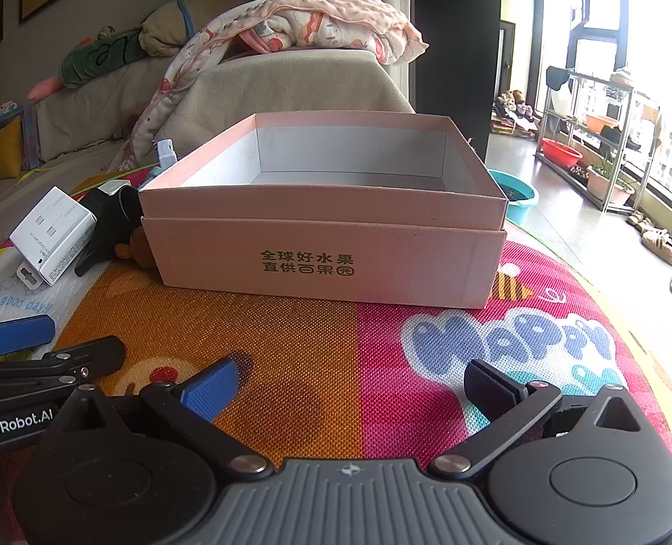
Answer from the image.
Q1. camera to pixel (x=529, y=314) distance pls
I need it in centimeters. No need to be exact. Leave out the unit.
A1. 18

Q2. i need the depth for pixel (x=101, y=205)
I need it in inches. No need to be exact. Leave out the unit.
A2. 9

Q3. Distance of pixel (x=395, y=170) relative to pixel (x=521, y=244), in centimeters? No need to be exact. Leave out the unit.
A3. 15

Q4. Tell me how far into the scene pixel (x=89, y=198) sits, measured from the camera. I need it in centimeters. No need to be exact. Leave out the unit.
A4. 25

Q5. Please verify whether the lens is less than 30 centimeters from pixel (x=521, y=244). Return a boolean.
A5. true

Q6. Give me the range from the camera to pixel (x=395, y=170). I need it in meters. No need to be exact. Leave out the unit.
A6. 0.34

